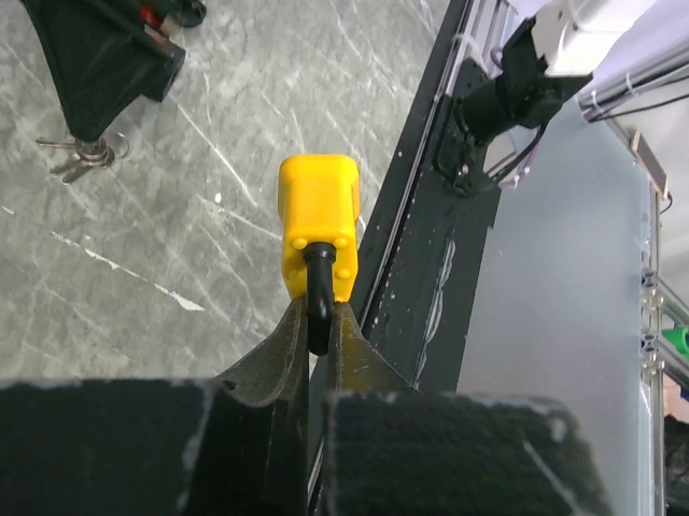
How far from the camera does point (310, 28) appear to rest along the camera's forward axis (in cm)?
42.9

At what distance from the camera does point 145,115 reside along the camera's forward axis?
1.041ft

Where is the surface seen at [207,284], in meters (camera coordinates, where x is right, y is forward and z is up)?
(-0.102, 0.316, -0.018)

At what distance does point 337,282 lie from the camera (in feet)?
0.466

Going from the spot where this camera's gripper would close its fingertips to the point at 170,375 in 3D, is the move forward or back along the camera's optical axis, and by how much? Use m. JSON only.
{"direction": "forward", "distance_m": 0.140}

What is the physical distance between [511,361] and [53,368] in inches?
17.32

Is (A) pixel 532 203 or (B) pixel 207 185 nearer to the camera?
(B) pixel 207 185

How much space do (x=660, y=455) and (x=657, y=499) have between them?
6.5 centimetres

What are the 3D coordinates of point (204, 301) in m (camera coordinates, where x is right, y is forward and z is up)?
(-0.103, 0.312, -0.030)

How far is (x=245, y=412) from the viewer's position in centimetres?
4.1

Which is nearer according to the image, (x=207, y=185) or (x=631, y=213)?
(x=207, y=185)

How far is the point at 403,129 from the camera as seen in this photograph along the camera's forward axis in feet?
1.571

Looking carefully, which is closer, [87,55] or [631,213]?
[87,55]

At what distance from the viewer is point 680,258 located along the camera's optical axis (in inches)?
45.85

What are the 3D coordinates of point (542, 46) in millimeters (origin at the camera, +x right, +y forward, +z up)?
(190, 398, 205)

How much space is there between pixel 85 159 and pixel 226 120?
114 millimetres

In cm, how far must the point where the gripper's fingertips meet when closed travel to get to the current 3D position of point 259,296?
19.7

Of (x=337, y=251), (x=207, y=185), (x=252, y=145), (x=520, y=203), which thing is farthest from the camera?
(x=520, y=203)

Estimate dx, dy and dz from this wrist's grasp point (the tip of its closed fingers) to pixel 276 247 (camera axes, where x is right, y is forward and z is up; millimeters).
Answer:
(-50, 205, 29)

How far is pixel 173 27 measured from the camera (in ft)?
1.134

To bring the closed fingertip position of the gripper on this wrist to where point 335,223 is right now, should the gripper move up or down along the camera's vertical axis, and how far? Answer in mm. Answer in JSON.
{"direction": "up", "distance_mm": 29}

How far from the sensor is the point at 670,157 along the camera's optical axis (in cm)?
91.1

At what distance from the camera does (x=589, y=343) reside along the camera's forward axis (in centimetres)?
58.7

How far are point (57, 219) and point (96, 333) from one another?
0.257 feet

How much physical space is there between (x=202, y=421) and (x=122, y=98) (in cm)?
26.7

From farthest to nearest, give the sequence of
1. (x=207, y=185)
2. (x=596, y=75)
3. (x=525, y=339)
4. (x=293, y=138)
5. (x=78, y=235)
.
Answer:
(x=596, y=75), (x=525, y=339), (x=293, y=138), (x=207, y=185), (x=78, y=235)

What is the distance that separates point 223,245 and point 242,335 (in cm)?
7.2
